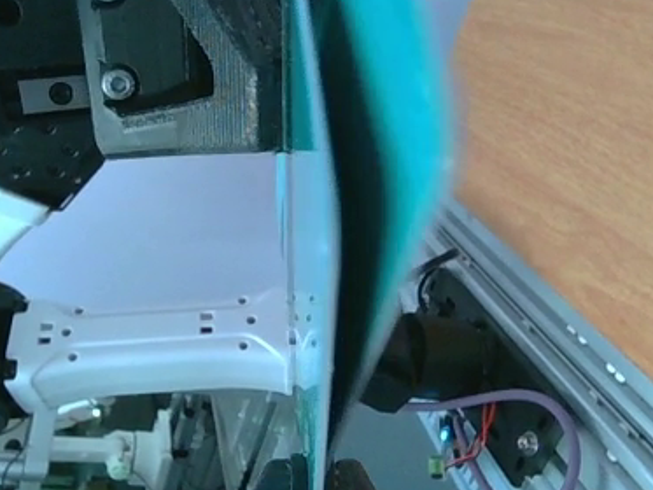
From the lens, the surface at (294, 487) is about 84 mm away.
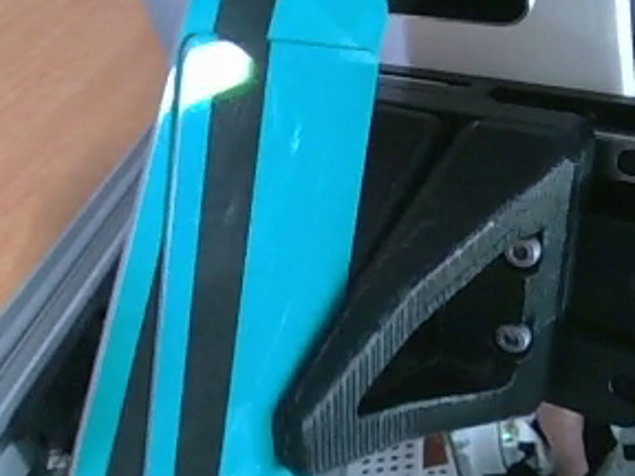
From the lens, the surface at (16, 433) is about 436 mm away.
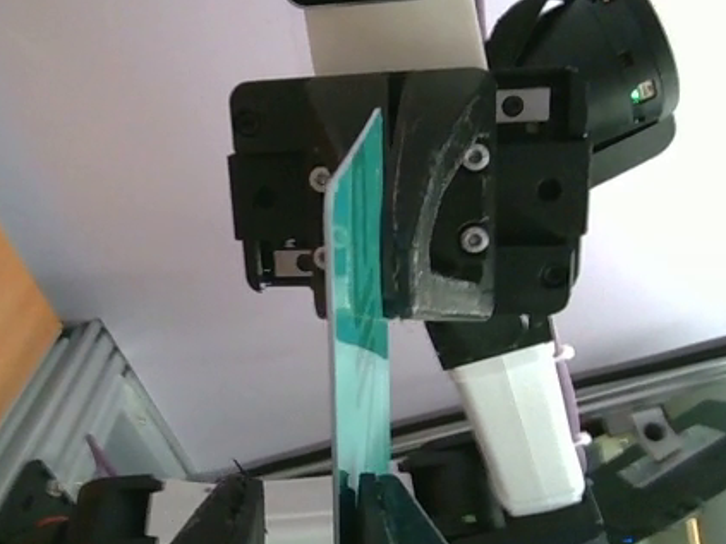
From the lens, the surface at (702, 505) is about 644 mm away.
